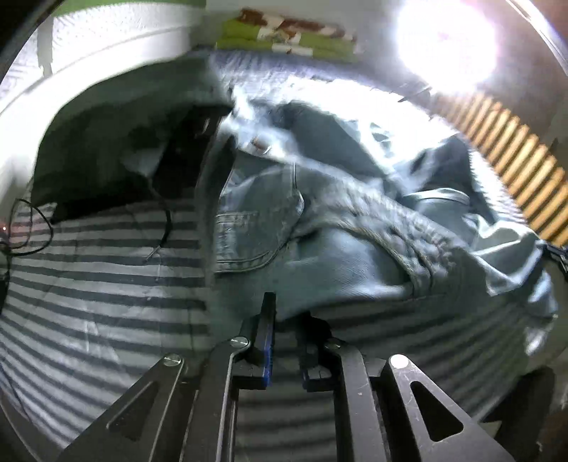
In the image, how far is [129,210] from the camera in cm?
19.1

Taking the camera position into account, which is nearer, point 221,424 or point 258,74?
point 221,424

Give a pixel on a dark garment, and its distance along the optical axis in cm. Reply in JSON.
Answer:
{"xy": [106, 149], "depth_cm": 13.0}

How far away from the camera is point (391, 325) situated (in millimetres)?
167

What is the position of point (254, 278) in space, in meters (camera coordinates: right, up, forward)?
(-0.018, -0.021, 0.127)

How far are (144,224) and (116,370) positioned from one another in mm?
140

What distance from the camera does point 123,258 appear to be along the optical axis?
0.538 ft

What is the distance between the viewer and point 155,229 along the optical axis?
185 millimetres

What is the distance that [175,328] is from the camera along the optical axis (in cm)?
14.3

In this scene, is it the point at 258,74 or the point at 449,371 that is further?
the point at 258,74

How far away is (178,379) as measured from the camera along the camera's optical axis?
5.7 cm

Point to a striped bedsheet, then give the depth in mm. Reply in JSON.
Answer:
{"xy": [106, 284], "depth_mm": 148}

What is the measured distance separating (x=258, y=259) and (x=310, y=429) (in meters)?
0.127

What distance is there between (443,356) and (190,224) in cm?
27.9

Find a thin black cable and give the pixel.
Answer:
(32, 231)

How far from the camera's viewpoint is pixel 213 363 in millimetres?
64

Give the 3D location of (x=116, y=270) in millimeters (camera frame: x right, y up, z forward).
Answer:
(-153, -27, 157)

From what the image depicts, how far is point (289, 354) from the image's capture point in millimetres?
143

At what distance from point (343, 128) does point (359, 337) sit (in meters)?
0.235

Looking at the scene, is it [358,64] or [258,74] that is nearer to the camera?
[258,74]
